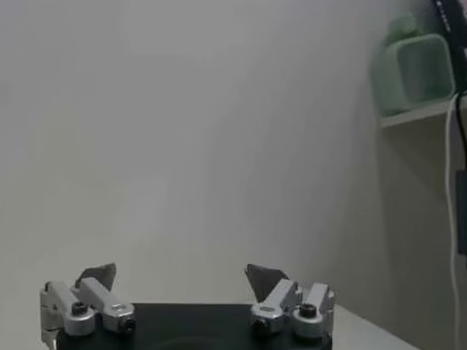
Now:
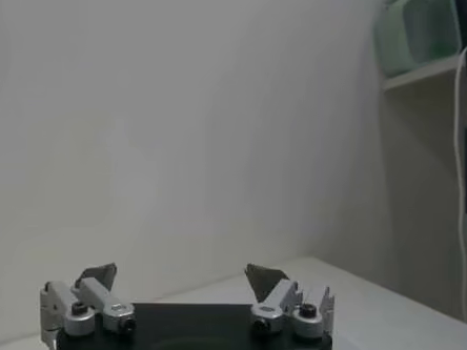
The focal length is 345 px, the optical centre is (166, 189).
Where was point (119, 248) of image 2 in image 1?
[119, 275]
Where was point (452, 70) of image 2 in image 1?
[444, 115]
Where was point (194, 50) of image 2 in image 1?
[197, 87]
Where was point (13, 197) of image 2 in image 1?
[19, 222]
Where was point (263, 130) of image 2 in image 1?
[262, 164]
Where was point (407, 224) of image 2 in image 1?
[404, 258]
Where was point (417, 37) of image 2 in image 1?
[412, 79]
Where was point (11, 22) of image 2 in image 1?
[25, 58]
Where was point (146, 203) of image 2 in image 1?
[147, 231]
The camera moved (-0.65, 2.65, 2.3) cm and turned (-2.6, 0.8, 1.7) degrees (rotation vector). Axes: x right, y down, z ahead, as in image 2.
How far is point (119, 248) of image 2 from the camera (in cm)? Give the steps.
In image 1: (119, 275)
Lens distortion: small
Without the rotation = (119, 275) rotated by (2.6, -0.8, -1.7) degrees = (117, 260)
Parallax in y = 260 − 248 = 12 px
Pixels from centre = 260 − 189 = 71 px
Depth = (focal length × move down − pixels from centre × move ahead) / parallax = (345 × 2.65 − 71 × 2.3) / 12 = (914.25 − 163.3) / 12 = 750.95 / 12 = 62.6 cm
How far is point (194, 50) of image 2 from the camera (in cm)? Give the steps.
In image 1: (197, 87)
Lens distortion: small
Without the rotation = (197, 87) rotated by (2.6, -0.8, -1.7) degrees = (189, 69)
Parallax in y = 69 − 50 = 19 px
Pixels from centre = 69 − 189 = -120 px
Depth = (focal length × move down − pixels from centre × move ahead) / parallax = (345 × 2.65 − (-120) × 2.3) / 19 = (914.25 − (-276)) / 19 = 1190.25 / 19 = 62.6 cm
